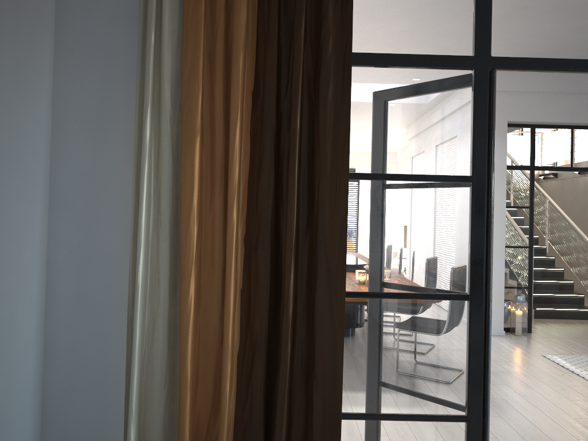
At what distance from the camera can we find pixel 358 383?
2.20 m

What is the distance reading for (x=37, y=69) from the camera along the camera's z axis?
73.2 inches

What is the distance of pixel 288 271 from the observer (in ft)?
5.98

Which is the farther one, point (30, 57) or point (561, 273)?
point (561, 273)

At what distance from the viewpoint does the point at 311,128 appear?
189 centimetres

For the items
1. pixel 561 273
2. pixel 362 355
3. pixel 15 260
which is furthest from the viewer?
pixel 561 273

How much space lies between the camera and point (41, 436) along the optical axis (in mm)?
1961

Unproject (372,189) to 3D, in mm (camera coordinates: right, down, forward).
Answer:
(341, -78, 2213)

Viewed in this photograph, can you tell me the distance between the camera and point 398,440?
220 centimetres

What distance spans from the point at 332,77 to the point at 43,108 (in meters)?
1.09

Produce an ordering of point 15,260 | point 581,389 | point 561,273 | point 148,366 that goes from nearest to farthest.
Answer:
1. point 15,260
2. point 148,366
3. point 581,389
4. point 561,273

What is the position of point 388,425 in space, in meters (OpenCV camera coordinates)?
(0.41, 0.94, 2.20)

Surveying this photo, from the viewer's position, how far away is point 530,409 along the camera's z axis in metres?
3.89

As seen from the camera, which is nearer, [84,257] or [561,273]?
[84,257]

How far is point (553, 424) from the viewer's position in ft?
11.9

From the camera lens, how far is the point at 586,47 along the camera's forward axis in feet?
7.33

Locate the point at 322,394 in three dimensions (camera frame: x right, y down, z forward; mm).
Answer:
(101, 653, 1776)

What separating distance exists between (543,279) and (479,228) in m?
6.95

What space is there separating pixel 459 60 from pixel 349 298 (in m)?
1.14

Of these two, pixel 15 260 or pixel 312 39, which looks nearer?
pixel 15 260

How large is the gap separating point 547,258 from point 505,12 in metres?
7.56

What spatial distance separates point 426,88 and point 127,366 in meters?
1.67

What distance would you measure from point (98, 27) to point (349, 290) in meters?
1.48
